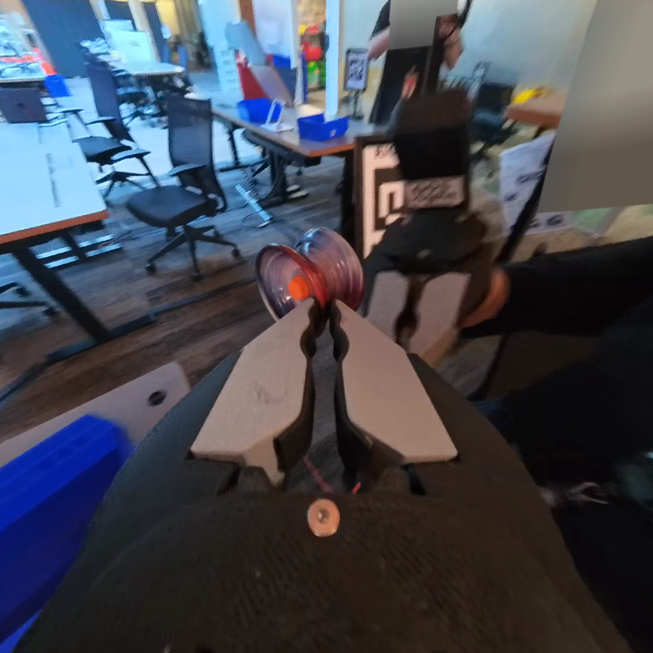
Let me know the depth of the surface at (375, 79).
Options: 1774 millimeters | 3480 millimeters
3480 millimeters
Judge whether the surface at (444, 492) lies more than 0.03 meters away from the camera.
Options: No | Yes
Yes
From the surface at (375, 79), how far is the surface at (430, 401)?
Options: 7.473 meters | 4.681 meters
4.681 meters
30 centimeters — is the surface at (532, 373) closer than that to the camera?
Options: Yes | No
No
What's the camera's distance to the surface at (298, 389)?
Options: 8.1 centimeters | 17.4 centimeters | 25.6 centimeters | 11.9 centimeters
8.1 centimeters
